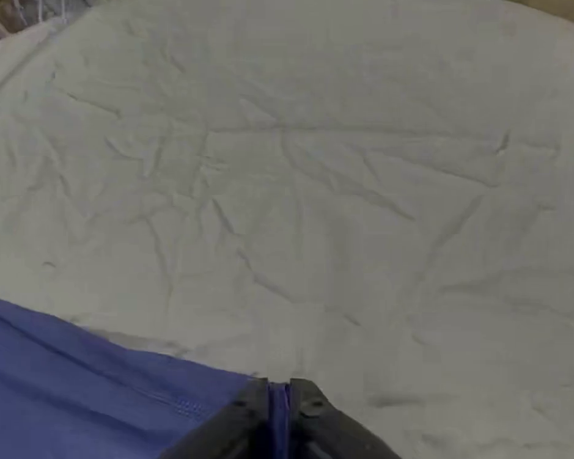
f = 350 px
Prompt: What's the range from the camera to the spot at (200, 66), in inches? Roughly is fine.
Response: 16

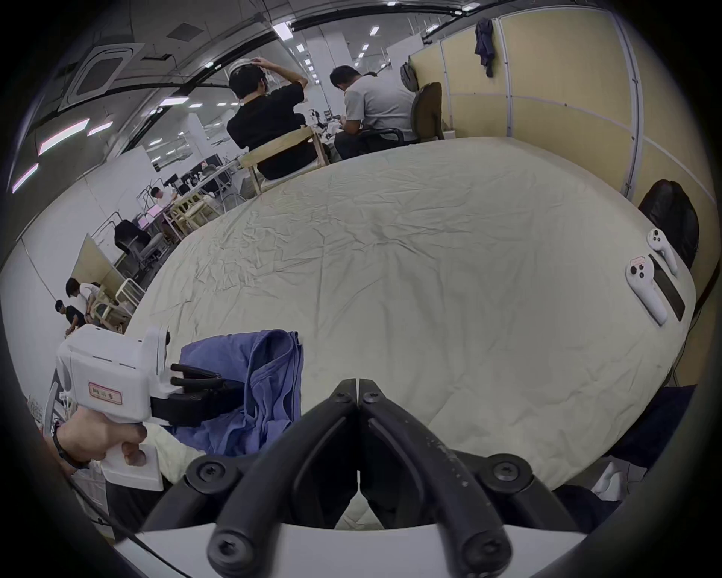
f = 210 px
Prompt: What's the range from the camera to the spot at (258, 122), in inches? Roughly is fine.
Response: 34

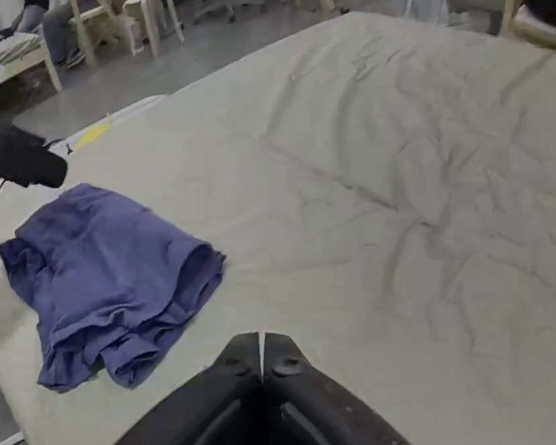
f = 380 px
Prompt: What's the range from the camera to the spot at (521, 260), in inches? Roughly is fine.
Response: 14

